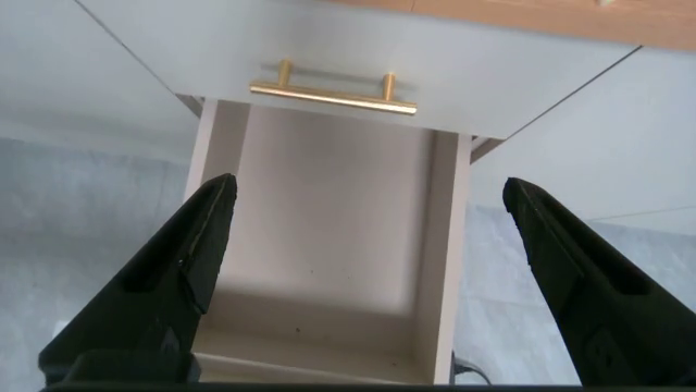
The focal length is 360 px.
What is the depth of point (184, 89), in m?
0.416
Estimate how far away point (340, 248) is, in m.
0.582
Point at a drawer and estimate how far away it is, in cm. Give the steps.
Pixel: (484, 75)
Edge pixels: (107, 27), (570, 92)
Span in pixels = √((570 - 107)² + (92 - 27)²) = 468 px
True span ≈ 41.7 cm
Distance from the camera = focal length × true span / span in pixels = 360 × 41.7 / 468 = 32.1 cm
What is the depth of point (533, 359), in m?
0.945
